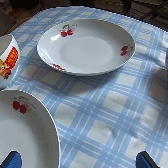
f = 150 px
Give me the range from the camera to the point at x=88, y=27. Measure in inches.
13.1 in

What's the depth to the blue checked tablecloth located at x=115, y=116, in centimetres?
20.1 cm

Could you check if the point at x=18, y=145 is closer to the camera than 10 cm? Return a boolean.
false

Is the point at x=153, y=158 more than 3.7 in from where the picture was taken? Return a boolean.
true

